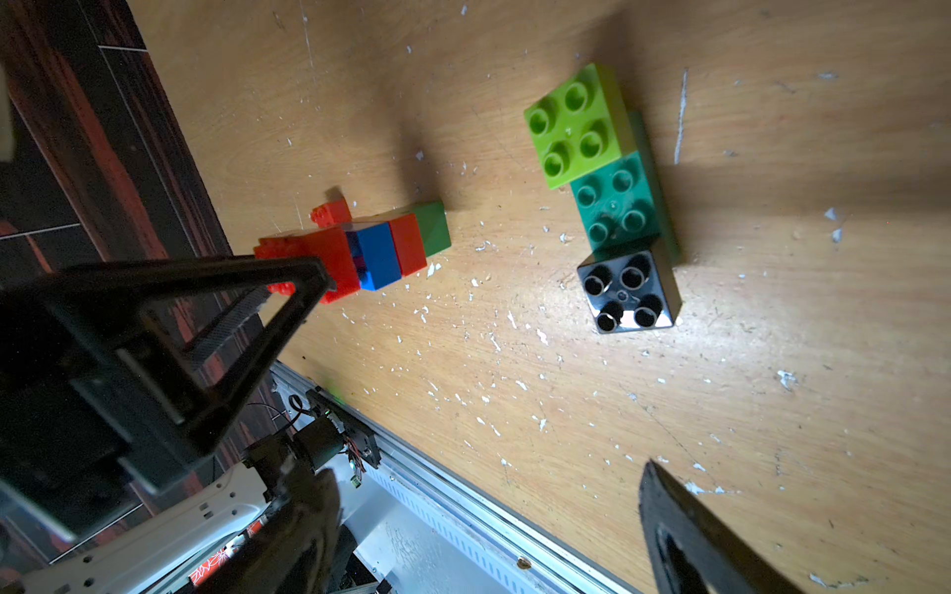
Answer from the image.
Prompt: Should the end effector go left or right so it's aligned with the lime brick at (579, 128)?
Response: Right

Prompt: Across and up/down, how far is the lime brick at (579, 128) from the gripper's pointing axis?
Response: 3.5 cm to the right / 8.4 cm up

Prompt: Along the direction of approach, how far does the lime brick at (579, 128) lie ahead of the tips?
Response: 7.2 cm

